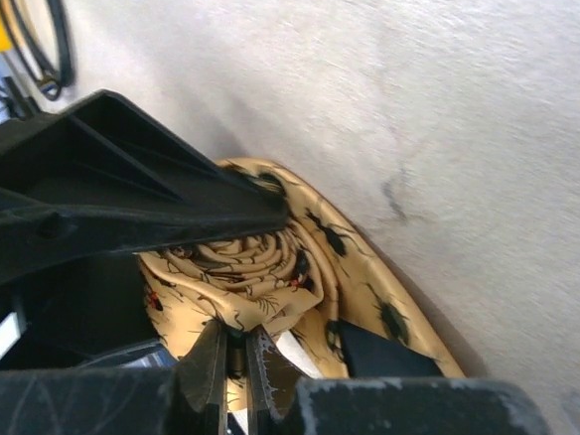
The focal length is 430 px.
- Please tell me the depth of the spot at (253, 222) as seen from the camera. Roughly is fine. Answer in a sentence.
- Measured from the camera, the spot at (253, 222) is 14 cm away.
- Work out how far the spot at (509, 146) is from the camera's viewpoint. Roughly is fine. Answer in a sentence.
- The spot at (509, 146) appears at a camera distance of 10 cm.
- The spot at (306, 116) or the spot at (335, 30): which one is farther away from the camera? Answer in a sentence.
- Ranking the spot at (306, 116) and the spot at (335, 30) by depth, the farther comes out as the spot at (306, 116).
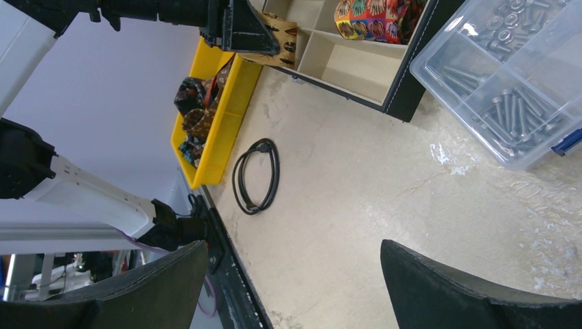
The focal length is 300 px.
- Please tell me the depth of the spot at (470, 179) as seen from the camera. Roughly is fine. Answer in a sentence.
- Measured from the camera, the spot at (470, 179) is 27 cm away.
- Work out how far the spot at (269, 31) is from the camera's viewpoint. Roughly is fine. Answer in a sentence.
- The spot at (269, 31) appears at a camera distance of 40 cm.
- The spot at (471, 19) or the spot at (283, 186): which one is farther away from the camera? Answer in a sentence.
- Ranking the spot at (471, 19) and the spot at (283, 186) by depth, the farther comes out as the spot at (283, 186).
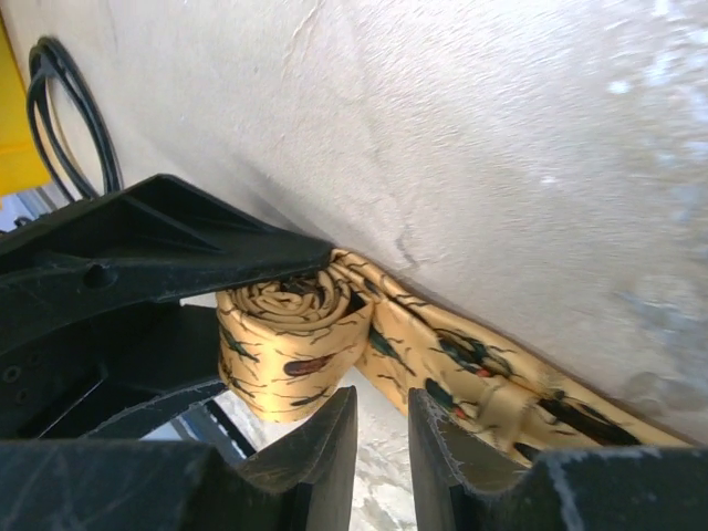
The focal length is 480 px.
- Please tell me the depth of the spot at (469, 279) as seen from the camera. Roughly is fine. Answer in a sentence.
- Measured from the camera, the spot at (469, 279) is 15 cm away.
- Work out how far the spot at (620, 243) is from the camera's viewpoint. Roughly is fine. Answer in a sentence.
- The spot at (620, 243) appears at a camera distance of 11 cm.
- The spot at (1, 181) or the spot at (637, 334): which one is farther away from the camera? Answer in a sentence.
- Ranking the spot at (1, 181) and the spot at (637, 334) by depth, the farther comes out as the spot at (1, 181).
